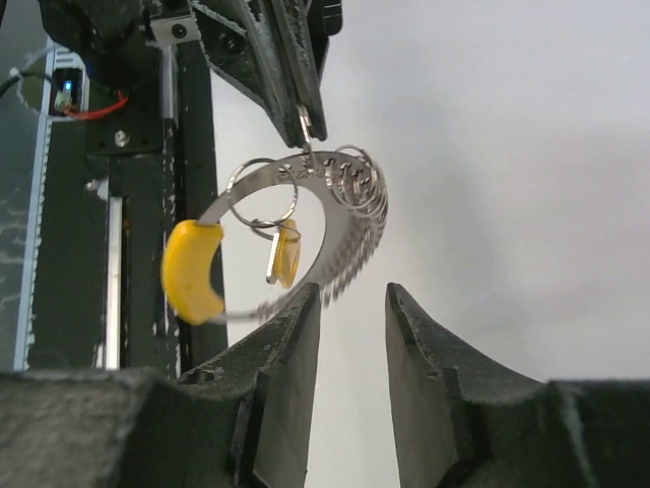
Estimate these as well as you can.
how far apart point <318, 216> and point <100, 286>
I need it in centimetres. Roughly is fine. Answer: Somewhere around 20 cm.
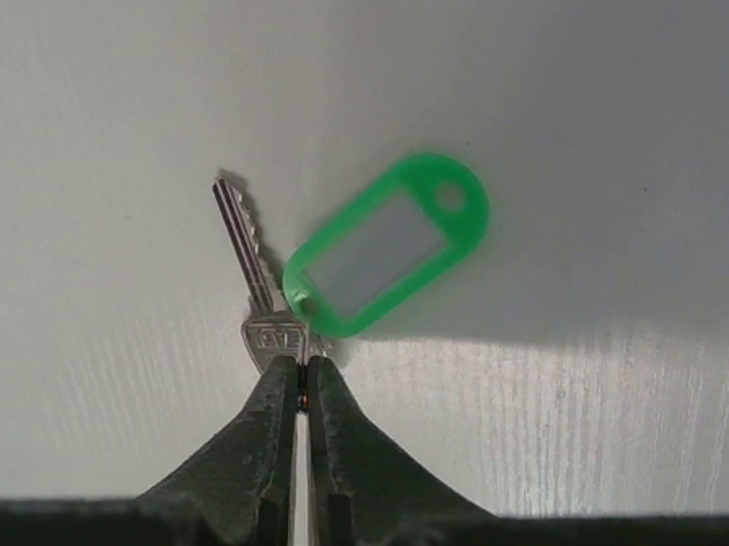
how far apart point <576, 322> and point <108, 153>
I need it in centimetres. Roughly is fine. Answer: Somewhere around 11 cm.
